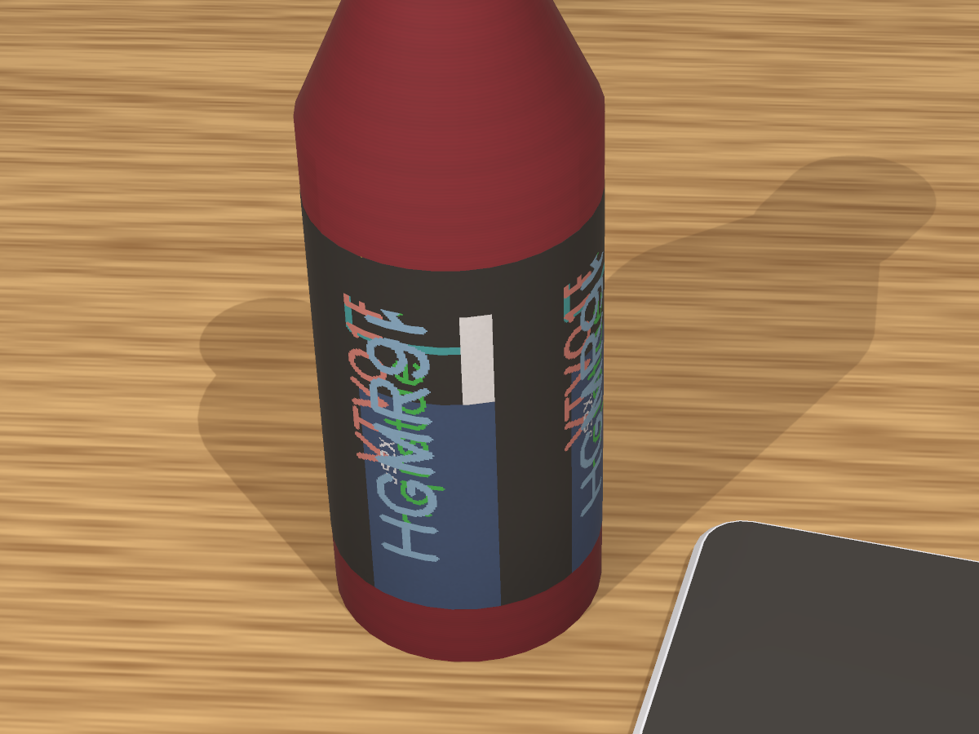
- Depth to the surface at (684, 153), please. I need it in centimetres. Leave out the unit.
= 60.2
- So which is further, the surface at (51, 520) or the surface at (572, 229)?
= surface at (51, 520)
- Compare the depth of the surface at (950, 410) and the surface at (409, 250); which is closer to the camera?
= surface at (409, 250)
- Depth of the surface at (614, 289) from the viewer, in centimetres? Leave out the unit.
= 55.6
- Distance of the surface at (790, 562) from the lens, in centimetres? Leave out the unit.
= 46.8
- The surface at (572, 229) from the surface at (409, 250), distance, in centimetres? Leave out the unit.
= 3.0
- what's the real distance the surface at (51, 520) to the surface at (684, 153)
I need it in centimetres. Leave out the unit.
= 20.3
